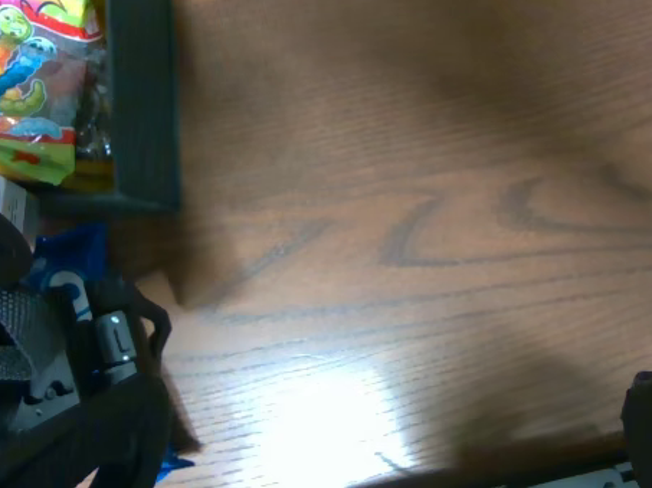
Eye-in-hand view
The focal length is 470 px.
**How do I reposition the tool tip sideways and up or down so it's aimed at the Haribo bag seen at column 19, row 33?**
207 millimeters to the left; 68 millimeters up

**Robot self-check: advance 82 millimeters in gripper direction; still short of the Haribo bag?**
Yes

